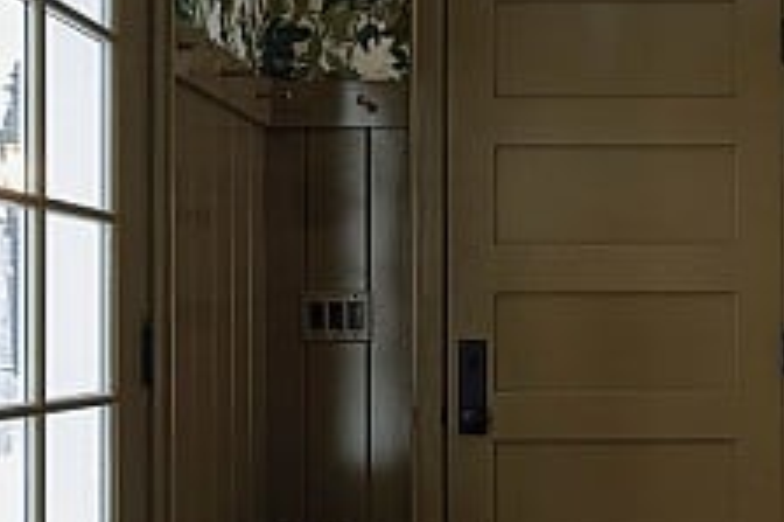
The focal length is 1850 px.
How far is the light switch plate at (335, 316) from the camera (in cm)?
434.0
